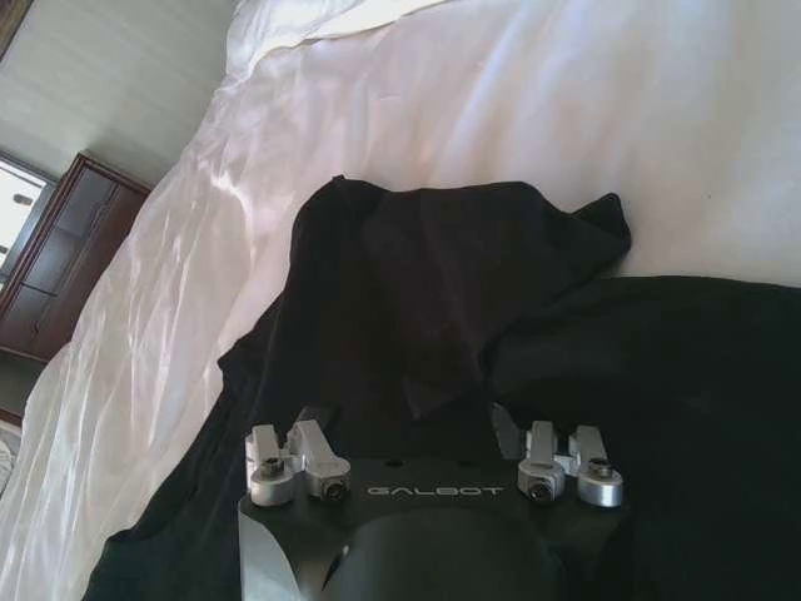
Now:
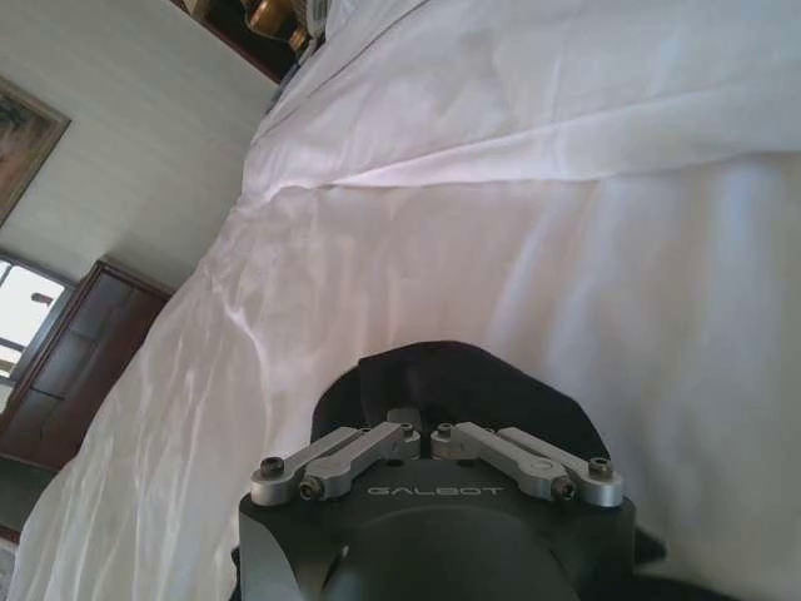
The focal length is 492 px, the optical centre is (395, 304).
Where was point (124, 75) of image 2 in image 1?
out of view
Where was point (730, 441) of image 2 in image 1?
[661, 165]
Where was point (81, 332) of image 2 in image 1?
[68, 229]
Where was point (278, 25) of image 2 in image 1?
out of view
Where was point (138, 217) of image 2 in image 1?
[118, 109]
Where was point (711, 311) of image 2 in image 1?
[663, 61]
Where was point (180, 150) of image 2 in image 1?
[159, 36]
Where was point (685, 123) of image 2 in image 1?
out of view
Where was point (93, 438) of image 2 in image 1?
[86, 318]
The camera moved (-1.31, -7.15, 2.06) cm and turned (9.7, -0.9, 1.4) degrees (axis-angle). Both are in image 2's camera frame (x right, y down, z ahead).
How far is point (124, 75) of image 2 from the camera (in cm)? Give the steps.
In image 1: out of view, so can't triangulate
Estimated depth: about 290.9 cm
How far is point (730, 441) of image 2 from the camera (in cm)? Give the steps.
In image 1: (661, 165)
Lens distortion: small
Without the rotation = (661, 165) rotated by (-9.7, 0.9, -1.4) degrees = (660, 245)
Parallax in y = 245 - 441 = -196 px
Pixels from centre = 245 - 304 = -59 px
Depth = (focal length * move down - pixels from centre * move ahead) / parallax = (492 * (-7.15) - (-59) * 2.06) / (-196) = (-3517.8 - (-121.54)) / (-196) = -3396.26 / (-196) = 17.3 cm
